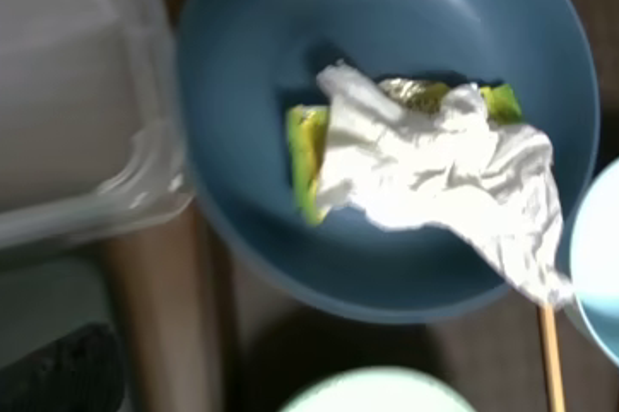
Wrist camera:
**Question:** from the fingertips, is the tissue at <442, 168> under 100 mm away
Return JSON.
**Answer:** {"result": false}

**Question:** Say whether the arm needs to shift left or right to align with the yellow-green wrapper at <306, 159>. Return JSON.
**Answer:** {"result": "left"}

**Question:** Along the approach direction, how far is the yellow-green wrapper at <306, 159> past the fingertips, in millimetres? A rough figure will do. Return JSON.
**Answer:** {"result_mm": 160}

